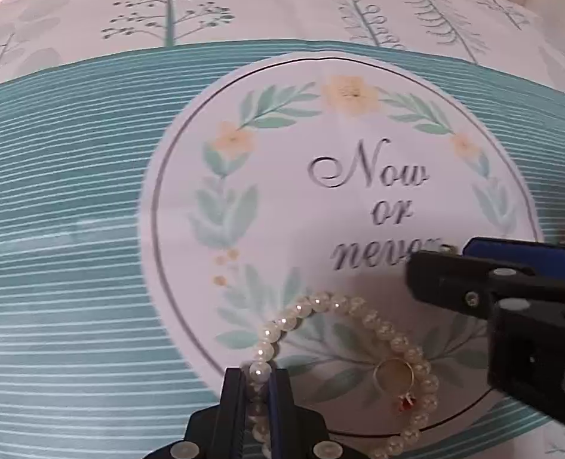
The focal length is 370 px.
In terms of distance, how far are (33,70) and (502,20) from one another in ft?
1.333

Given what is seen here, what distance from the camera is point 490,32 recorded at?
258mm

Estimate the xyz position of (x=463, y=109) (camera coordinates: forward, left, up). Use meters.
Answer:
(0.200, -0.112, 0.077)

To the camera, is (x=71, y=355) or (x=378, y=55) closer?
(x=71, y=355)

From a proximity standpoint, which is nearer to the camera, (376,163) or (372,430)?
(372,430)

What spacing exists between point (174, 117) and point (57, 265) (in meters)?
0.088

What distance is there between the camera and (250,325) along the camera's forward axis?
0.436 feet

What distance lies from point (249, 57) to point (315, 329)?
151 millimetres

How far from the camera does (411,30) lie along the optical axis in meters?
0.229

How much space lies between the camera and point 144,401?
0.116 meters

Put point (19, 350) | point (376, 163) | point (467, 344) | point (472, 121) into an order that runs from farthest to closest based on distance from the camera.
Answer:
point (472, 121)
point (376, 163)
point (467, 344)
point (19, 350)

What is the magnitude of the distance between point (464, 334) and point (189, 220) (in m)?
0.127

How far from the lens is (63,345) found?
12.0 cm

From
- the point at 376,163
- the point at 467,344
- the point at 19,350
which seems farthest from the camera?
the point at 376,163

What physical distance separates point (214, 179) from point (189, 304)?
0.055m

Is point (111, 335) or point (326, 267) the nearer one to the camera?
point (111, 335)

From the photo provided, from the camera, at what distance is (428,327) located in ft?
0.462

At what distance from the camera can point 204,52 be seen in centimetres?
19.1

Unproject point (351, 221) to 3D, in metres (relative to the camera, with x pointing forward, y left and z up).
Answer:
(0.156, -0.030, 0.004)

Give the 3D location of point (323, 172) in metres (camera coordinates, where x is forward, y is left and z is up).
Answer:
(0.164, -0.018, 0.026)

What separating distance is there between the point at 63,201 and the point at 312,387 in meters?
0.133

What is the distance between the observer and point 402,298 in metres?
0.145

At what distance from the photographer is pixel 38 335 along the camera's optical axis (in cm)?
12.0
